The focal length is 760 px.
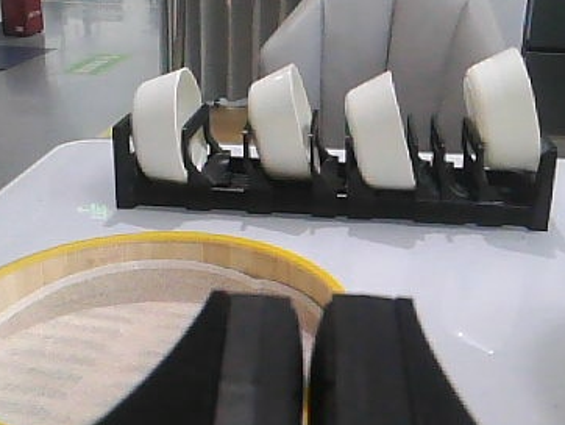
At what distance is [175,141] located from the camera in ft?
2.327

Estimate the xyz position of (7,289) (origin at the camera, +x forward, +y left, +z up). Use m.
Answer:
(0.464, 0.163, -0.045)

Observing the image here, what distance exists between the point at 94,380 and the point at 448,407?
0.363 metres

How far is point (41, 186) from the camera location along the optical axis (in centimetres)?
78.7

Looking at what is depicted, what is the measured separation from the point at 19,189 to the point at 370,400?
0.740 metres

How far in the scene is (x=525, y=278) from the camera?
60.8 cm

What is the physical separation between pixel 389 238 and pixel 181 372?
0.594m

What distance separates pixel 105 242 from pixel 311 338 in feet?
0.496

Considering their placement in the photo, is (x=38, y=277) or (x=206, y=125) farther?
(x=206, y=125)

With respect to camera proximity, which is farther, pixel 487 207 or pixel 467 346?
pixel 487 207

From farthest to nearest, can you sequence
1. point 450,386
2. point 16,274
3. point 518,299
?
1. point 518,299
2. point 16,274
3. point 450,386

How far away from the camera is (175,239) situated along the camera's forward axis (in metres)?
0.515

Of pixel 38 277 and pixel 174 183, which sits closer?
pixel 38 277

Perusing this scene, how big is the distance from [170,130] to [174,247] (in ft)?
0.713

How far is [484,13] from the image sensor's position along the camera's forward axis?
142.8 centimetres

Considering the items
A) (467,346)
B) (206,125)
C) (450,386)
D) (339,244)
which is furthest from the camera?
(206,125)

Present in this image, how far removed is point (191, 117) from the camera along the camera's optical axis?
2.480 ft

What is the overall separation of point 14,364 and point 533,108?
47.7 cm

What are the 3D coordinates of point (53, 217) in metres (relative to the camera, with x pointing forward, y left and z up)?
(0.710, 0.209, -0.005)

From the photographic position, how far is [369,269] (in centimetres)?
62.0

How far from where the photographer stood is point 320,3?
150.7 centimetres

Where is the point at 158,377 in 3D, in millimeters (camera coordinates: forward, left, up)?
(90, 14, -19)

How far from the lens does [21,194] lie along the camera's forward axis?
0.763 m
